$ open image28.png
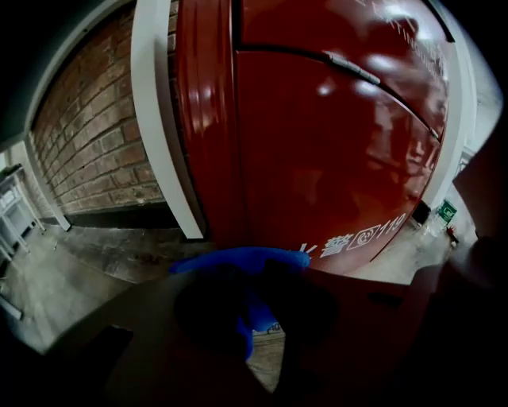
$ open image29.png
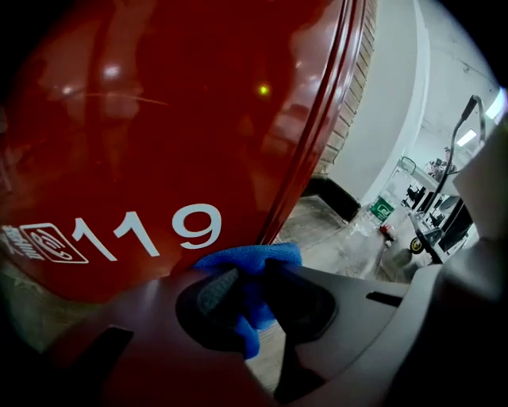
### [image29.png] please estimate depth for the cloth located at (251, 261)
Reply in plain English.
I'd say 8.7 cm.

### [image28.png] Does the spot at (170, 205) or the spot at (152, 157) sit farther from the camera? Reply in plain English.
Probably the spot at (170, 205).

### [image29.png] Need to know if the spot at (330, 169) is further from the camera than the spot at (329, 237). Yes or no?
yes

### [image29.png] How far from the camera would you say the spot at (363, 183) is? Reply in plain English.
Looks like 39.0 cm.

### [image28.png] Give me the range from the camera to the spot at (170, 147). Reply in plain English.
It's about 19.3 cm away.

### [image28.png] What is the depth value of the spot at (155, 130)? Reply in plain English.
Roughly 15.7 cm from the viewpoint.

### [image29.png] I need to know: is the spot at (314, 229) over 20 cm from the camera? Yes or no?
yes

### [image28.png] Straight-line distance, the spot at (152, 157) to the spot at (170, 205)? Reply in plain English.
11.7 cm or so.

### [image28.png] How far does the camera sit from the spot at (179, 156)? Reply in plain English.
Depth: 22.8 cm.

